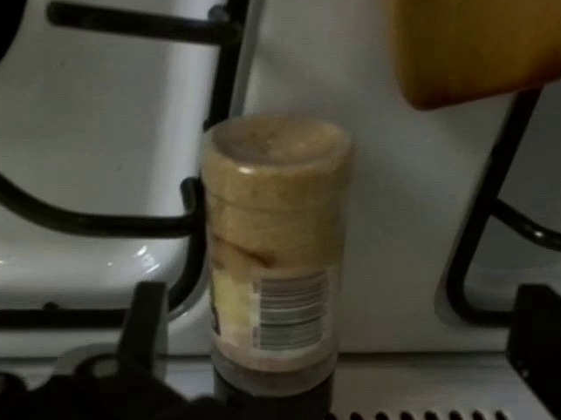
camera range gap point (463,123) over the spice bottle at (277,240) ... 5.4 centimeters.
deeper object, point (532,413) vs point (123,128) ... Point (532,413).
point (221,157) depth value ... 17.8 centimeters.
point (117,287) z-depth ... 23.5 centimeters.
